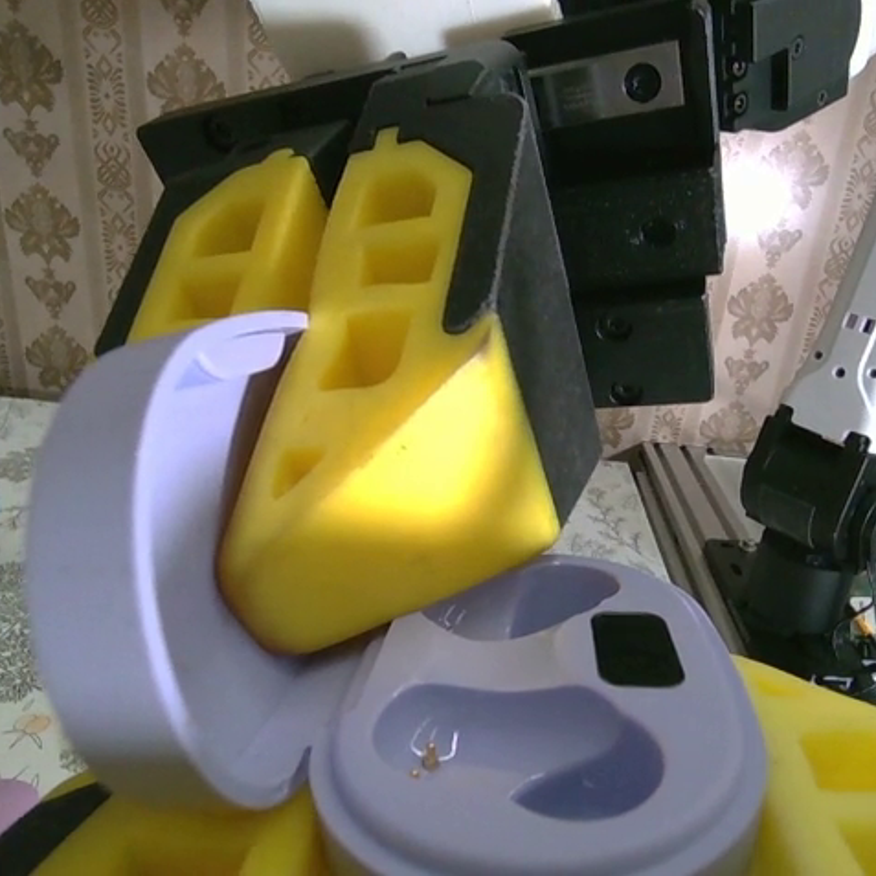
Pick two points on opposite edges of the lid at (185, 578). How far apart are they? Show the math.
Real size ≈ 3.8 cm
Edges: (144, 343), (224, 801)
Size in the image = √((224 − 144)² + (801 − 343)²) = 465 px
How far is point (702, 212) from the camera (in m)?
0.121
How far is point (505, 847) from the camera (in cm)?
4.9
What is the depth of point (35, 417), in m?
0.648
